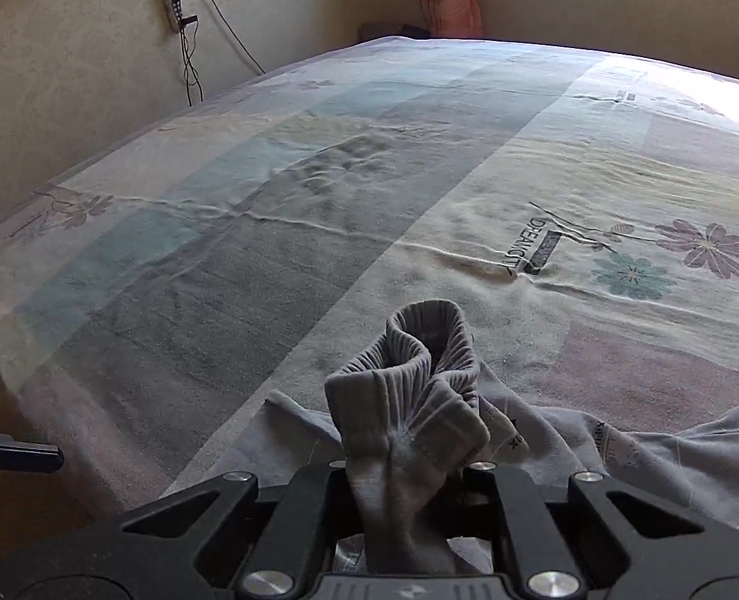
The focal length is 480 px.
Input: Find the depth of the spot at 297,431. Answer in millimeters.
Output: It's roughly 267 millimeters from the lens.
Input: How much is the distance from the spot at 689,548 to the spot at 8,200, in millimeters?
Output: approx 1700 millimeters
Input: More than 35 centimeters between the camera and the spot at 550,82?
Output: yes
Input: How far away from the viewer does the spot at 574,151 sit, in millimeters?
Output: 563 millimeters.
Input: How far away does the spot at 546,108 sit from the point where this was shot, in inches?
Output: About 27.9 inches.
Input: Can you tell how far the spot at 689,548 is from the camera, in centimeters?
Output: The spot at 689,548 sits about 5.4 centimeters away.
